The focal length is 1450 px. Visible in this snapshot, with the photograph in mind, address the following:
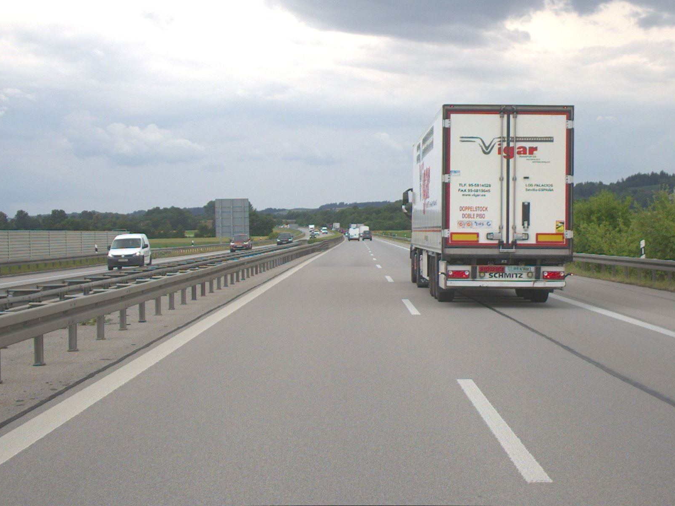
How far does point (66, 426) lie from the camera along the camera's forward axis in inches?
437

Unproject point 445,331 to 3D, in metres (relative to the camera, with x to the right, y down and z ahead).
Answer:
(1.61, 1.17, 21.51)

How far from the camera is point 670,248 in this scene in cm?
4908

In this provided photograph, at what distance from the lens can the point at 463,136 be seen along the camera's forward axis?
26979 mm

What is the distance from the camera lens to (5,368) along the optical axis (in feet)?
53.0

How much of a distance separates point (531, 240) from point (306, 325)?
617cm

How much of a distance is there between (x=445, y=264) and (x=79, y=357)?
17484 mm

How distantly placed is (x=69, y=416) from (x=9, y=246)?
63211 millimetres

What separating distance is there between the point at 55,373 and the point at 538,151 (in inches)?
560

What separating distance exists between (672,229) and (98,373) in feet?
118

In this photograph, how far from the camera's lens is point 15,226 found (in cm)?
7461

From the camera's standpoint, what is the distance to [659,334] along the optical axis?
21035 millimetres

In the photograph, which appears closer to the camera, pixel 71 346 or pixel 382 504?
pixel 382 504

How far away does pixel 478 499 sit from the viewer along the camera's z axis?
8.19 m

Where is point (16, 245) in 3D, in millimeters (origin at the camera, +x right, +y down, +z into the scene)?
(-16594, -378, 74912)

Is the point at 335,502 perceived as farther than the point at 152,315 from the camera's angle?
No

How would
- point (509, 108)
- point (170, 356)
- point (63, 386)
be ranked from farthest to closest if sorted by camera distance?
point (509, 108), point (170, 356), point (63, 386)

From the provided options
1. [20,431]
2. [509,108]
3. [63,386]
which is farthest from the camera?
[509,108]

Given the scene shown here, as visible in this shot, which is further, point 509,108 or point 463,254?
point 509,108

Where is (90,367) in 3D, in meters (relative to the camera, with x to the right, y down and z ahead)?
(-2.71, 1.25, 15.88)

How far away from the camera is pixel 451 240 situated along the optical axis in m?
29.7

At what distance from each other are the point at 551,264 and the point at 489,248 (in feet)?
4.14

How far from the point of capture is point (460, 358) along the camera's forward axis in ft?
56.2
